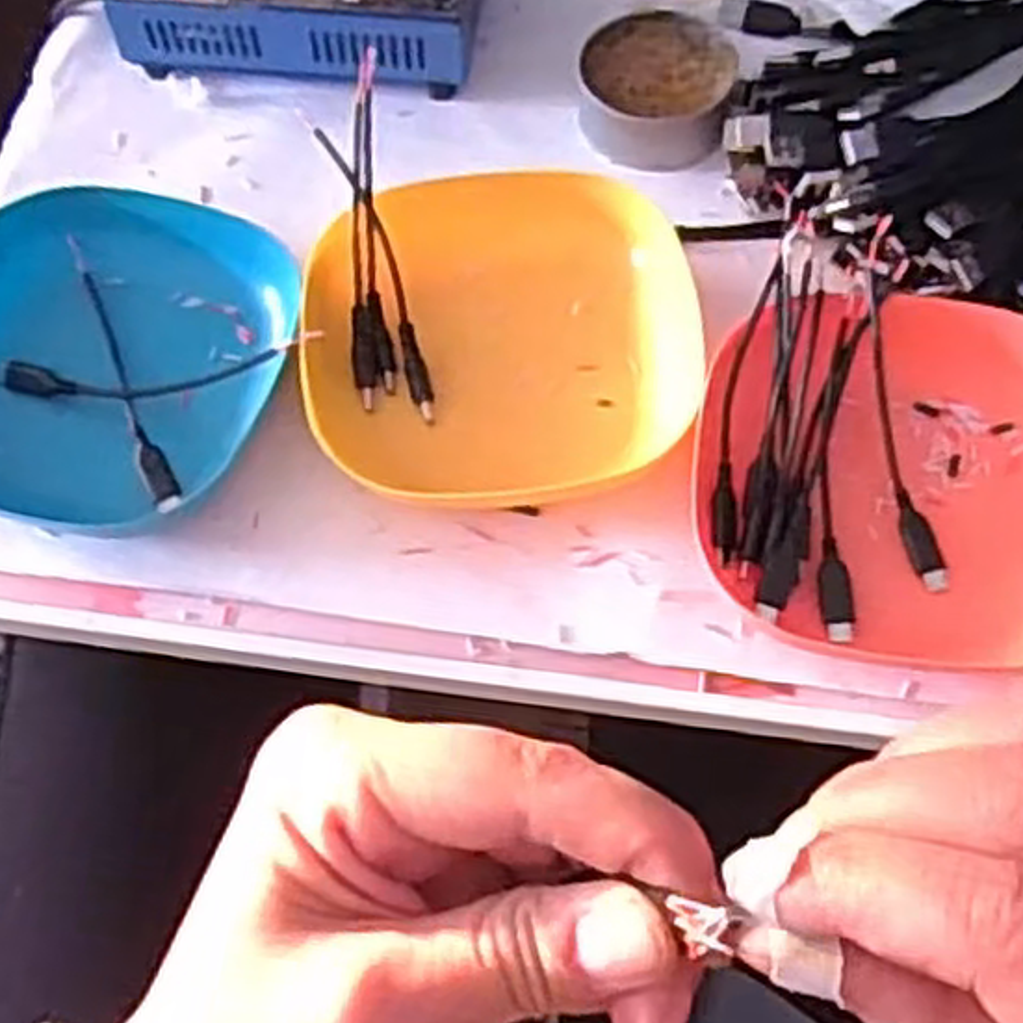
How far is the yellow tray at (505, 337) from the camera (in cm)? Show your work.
Endpoints: (298, 344), (706, 344)
Actual span ≈ 15.0 cm
Span in pixels = 706 − 298 = 408 px
Focal length ≈ 1300 px
Depth = focal length × actual span / span in pixels = 1300 × 15.0 / 408 = 47.8 cm
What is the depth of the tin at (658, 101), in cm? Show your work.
Endpoints: (577, 71), (740, 71)
Actual span ≈ 6.8 cm
Span in pixels = 740 − 577 = 163 px
Depth = focal length × actual span / span in pixels = 1300 × 6.8 / 163 = 54.2 cm
